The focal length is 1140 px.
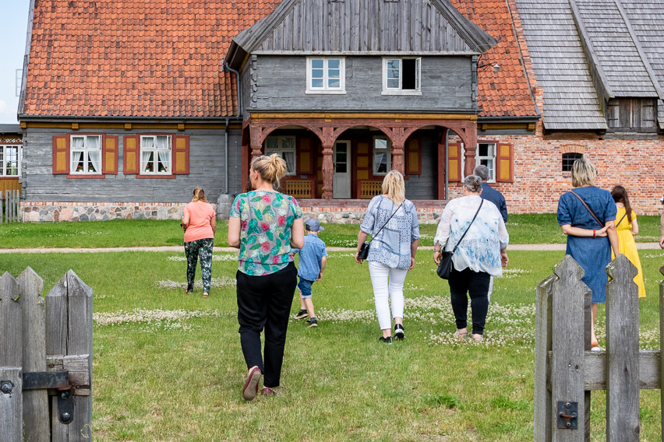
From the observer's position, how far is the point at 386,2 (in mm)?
32972

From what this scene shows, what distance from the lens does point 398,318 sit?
454 inches

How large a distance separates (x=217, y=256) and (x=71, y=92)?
1301 centimetres

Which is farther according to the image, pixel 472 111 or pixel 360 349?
pixel 472 111

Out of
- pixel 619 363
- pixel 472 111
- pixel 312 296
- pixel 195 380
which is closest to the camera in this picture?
pixel 619 363

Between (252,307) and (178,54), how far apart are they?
28442mm

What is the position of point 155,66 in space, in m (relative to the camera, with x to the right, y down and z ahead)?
(-5.51, -4.80, 35.46)

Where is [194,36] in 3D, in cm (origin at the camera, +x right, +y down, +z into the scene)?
(-439, -586, 3631)

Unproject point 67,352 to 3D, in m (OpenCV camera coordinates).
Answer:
(-0.79, 0.39, 3.33)

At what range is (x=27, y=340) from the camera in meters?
3.28

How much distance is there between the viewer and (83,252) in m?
24.2

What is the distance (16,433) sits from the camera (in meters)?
3.22

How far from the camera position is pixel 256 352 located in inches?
329

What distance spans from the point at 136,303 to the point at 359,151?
21.7 meters

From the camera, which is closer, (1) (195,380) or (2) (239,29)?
(1) (195,380)

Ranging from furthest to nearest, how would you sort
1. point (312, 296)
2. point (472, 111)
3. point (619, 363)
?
point (472, 111)
point (312, 296)
point (619, 363)

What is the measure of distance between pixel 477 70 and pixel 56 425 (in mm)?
32316

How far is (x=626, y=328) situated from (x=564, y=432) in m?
0.35

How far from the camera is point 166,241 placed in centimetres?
2710

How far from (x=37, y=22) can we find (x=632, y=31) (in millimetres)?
19235

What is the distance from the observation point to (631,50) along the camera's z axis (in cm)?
3734

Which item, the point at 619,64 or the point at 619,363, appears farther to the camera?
the point at 619,64

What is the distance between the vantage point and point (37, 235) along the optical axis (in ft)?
95.4
